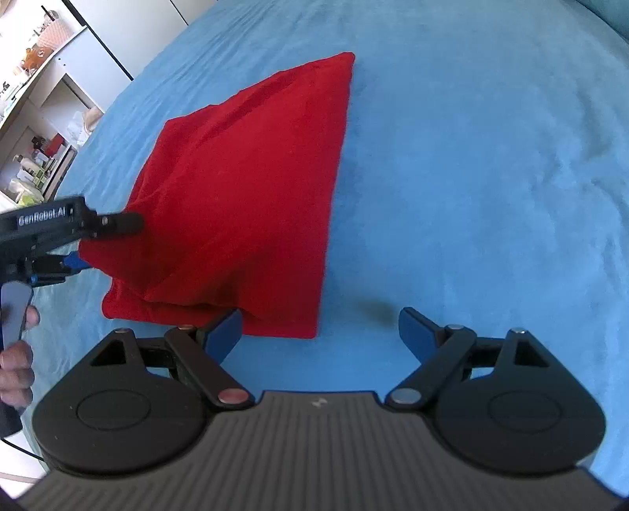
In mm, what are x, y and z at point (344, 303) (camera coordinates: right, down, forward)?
(13, 30, 160)

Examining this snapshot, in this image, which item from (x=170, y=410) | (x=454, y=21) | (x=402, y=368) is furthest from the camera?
(x=454, y=21)

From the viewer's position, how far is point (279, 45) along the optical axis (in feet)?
1.18

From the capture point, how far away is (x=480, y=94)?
7.28 inches

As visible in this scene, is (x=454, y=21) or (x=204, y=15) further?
(x=204, y=15)

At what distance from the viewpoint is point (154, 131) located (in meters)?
0.36

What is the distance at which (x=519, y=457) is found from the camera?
3.3 centimetres

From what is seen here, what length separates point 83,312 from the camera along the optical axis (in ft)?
0.74

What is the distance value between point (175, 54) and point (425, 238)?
790 mm

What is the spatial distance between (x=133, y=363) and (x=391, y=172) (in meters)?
0.17

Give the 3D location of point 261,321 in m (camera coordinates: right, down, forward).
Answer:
(-0.035, 0.042, 0.165)

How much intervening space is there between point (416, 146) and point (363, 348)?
0.13 meters

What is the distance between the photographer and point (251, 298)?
164mm

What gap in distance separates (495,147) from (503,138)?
0.043ft

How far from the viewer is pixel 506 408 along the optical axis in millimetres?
47

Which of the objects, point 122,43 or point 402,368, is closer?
point 402,368

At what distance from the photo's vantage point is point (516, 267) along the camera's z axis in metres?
0.13
